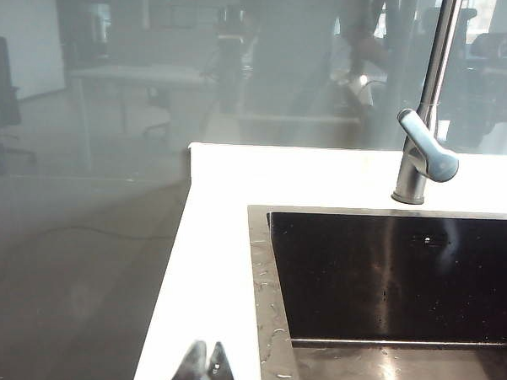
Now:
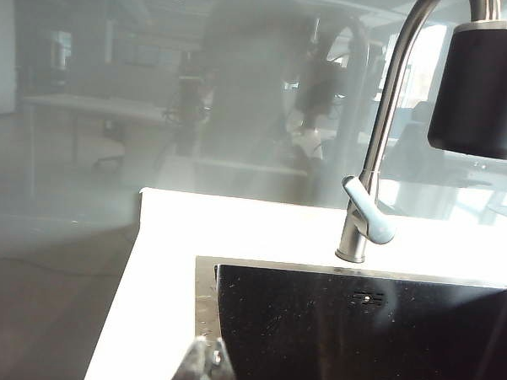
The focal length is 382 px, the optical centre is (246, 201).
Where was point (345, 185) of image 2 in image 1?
[401, 120]
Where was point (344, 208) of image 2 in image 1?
[400, 149]
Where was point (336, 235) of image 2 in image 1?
[391, 178]
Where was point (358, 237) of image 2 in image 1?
[416, 177]
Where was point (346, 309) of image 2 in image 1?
[405, 251]
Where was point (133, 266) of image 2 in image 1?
[188, 216]
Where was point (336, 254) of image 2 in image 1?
[392, 196]
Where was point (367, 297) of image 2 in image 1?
[427, 239]
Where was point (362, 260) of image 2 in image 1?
[421, 201]
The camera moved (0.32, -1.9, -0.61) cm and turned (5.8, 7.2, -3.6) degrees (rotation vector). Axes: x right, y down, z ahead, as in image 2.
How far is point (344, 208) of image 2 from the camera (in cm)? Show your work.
In image 1: (400, 149)
Lens distortion: small
Without the rotation = (400, 149) rotated by (-5.8, -7.2, 3.6) degrees = (347, 197)
Parallax in y = 197 - 208 = -11 px
Pixels from centre = 197 - 201 = -4 px
Depth = (focal length * move down - pixels from centre * move ahead) / parallax = (382 * (-1.9) - (-4) * (-0.61)) / (-11) = (-725.8 - 2.44) / (-11) = -728.24 / (-11) = 66.2 cm
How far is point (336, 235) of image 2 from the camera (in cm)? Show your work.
In image 1: (391, 178)
Lens distortion: small
Without the rotation = (391, 178) rotated by (-5.8, -7.2, 3.6) degrees = (338, 224)
Parallax in y = 224 - 235 = -11 px
Pixels from centre = 224 - 201 = 23 px
Depth = (focal length * move down - pixels from centre * move ahead) / parallax = (382 * (-1.9) - 23 * (-0.61)) / (-11) = (-725.8 - (-14.03)) / (-11) = -711.77 / (-11) = 64.7 cm
